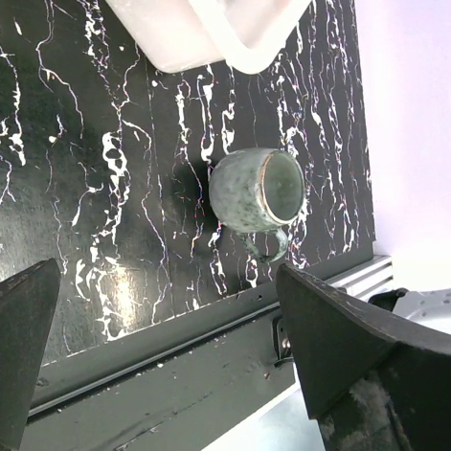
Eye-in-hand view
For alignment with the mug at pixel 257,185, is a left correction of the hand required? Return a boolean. False
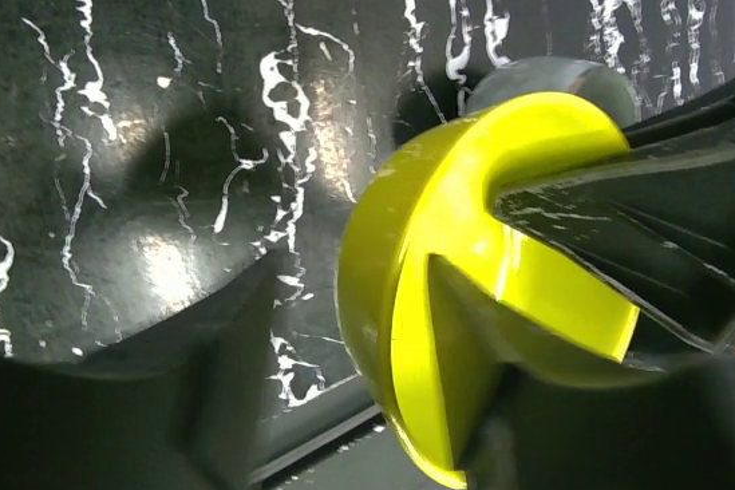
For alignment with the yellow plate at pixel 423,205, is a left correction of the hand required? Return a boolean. False
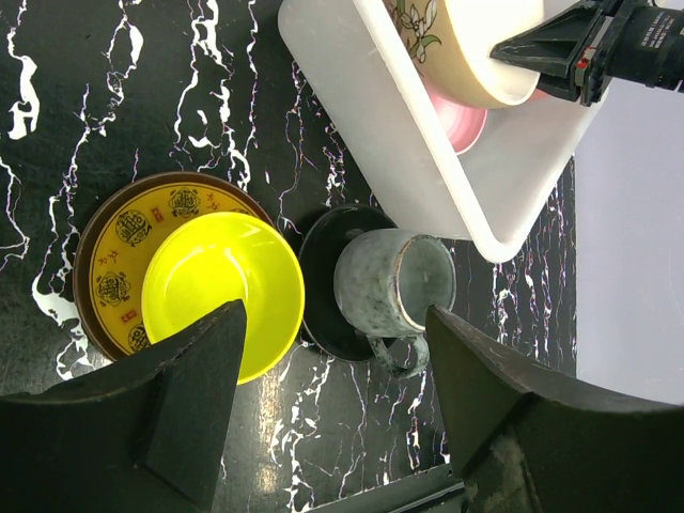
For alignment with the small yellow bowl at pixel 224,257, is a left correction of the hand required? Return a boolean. True
